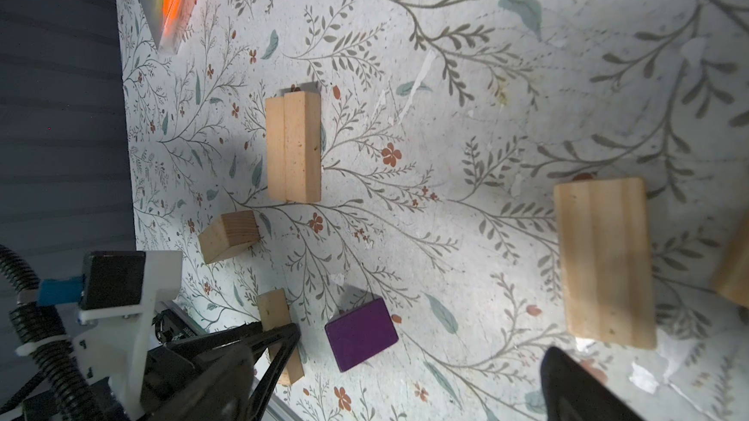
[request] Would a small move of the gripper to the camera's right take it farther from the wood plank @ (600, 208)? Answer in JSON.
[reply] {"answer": "no"}
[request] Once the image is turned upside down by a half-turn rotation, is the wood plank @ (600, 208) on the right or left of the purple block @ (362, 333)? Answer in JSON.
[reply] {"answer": "left"}
